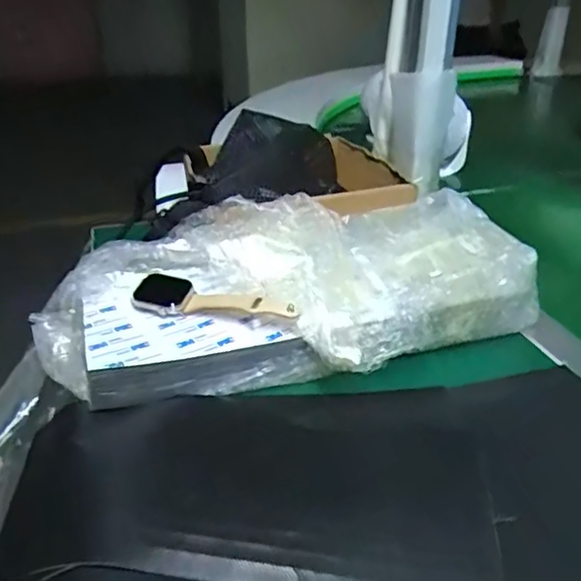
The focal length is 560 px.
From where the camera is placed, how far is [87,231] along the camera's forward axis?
25.21 inches

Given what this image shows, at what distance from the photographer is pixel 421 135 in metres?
0.611

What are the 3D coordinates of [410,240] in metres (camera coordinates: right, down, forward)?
(0.105, -0.043, 0.491)

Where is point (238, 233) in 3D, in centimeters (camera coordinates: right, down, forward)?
(-4.3, -4.6, 46.0)

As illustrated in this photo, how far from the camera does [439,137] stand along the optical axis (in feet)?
2.038

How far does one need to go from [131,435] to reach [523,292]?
314mm

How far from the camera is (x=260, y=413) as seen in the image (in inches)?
14.63

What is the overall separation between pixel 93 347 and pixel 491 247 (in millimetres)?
311

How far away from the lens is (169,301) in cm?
41.4

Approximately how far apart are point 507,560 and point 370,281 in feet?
0.742

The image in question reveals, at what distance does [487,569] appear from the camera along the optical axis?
27.7 centimetres

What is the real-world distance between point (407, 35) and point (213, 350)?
0.418m

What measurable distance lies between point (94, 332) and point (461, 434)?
10.16 inches

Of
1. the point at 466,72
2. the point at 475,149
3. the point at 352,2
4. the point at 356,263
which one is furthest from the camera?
the point at 475,149

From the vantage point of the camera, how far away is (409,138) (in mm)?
617

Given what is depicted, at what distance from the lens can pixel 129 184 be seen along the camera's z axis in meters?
0.728

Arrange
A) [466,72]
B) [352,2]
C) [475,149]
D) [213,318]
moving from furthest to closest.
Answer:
[475,149]
[466,72]
[352,2]
[213,318]

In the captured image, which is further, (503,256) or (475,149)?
(475,149)

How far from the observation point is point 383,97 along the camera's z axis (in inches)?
25.47

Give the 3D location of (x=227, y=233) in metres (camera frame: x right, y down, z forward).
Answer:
(-0.051, -0.047, 0.456)

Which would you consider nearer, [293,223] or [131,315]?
[131,315]

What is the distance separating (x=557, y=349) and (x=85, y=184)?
554 mm

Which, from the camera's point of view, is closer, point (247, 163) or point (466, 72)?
point (247, 163)
